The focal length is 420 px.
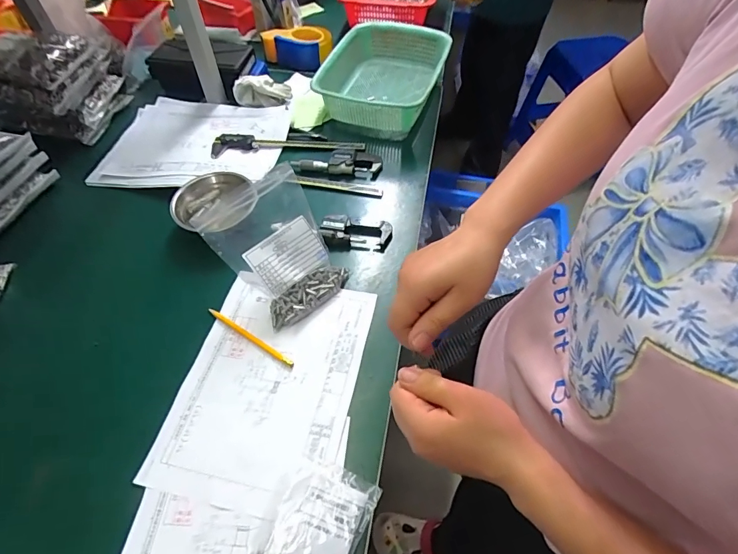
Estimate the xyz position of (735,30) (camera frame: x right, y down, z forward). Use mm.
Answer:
(181, -121, 207)

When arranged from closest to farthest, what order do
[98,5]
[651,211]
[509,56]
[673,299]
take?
1. [673,299]
2. [651,211]
3. [98,5]
4. [509,56]

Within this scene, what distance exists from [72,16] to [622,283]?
103.6 centimetres

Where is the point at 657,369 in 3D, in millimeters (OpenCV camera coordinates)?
(127, 41, 185)

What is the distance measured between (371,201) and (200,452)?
43.9 cm

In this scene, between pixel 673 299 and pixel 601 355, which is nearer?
pixel 673 299

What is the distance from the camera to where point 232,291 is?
0.591 m

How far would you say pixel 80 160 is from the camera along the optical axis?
2.370ft

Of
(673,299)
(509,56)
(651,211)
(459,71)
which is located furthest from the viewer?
(459,71)

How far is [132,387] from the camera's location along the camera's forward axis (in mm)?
570

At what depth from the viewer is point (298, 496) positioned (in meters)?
0.419

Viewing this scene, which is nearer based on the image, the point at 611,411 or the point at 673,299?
the point at 673,299

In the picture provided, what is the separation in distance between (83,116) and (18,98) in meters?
0.088

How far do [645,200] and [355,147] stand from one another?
60.5 cm

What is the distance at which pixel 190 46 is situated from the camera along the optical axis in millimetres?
688

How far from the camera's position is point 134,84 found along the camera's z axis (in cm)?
80.7

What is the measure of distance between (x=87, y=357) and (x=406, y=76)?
77.0 centimetres

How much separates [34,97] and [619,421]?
88.3 cm

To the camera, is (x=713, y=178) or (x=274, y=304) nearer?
(x=713, y=178)

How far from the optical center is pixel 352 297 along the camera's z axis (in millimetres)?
590

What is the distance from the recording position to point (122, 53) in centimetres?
80.8

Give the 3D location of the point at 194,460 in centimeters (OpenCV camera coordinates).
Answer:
(-19.3, 20.3, 46.5)

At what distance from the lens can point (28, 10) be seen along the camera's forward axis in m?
0.678
